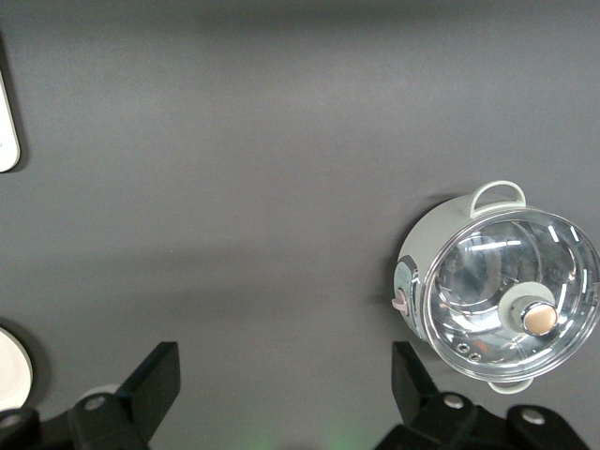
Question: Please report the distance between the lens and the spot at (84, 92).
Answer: approx. 52.4 centimeters

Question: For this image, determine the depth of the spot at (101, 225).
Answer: approx. 57.1 centimeters

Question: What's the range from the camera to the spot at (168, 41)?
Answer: approx. 51.2 centimeters

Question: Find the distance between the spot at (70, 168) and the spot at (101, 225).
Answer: approx. 9.7 centimeters

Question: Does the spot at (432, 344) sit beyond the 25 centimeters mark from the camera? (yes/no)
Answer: yes

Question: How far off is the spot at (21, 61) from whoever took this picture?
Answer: approx. 51.4 centimeters

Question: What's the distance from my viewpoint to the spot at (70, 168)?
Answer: approx. 54.9 centimeters

